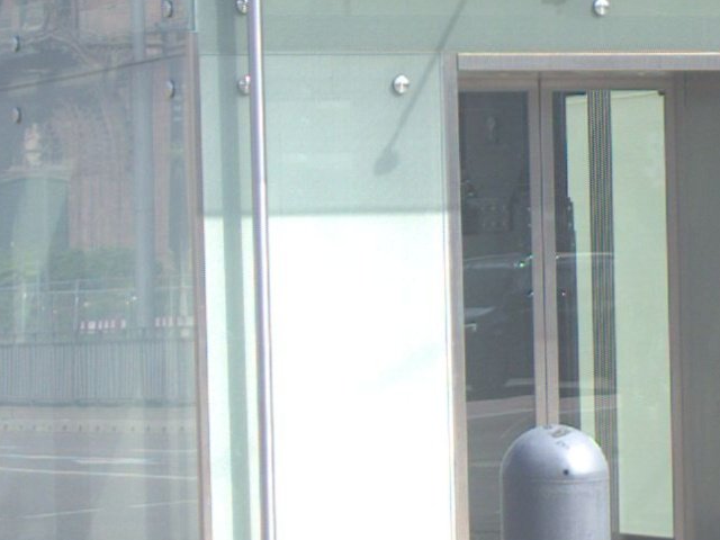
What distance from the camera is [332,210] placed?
11949 mm

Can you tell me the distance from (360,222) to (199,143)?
0.56m

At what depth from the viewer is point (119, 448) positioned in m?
12.8

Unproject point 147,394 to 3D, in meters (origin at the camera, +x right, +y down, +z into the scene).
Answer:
(-0.69, 0.40, 12.46)

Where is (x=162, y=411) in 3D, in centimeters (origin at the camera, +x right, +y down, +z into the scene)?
(-63, 45, 1227)

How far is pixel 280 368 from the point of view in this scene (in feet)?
38.9

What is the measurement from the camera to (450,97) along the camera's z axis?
39.8ft

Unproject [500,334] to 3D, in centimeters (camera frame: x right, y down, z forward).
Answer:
(44, 20, 1222)

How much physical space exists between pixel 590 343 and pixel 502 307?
66 cm

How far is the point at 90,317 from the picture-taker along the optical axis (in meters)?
13.0

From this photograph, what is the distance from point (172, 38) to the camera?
12275mm

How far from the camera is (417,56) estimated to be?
39.6 feet

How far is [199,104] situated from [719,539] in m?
2.36

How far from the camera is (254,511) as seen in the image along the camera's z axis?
11.8 metres

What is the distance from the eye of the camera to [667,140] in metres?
13.0

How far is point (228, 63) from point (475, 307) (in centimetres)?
112
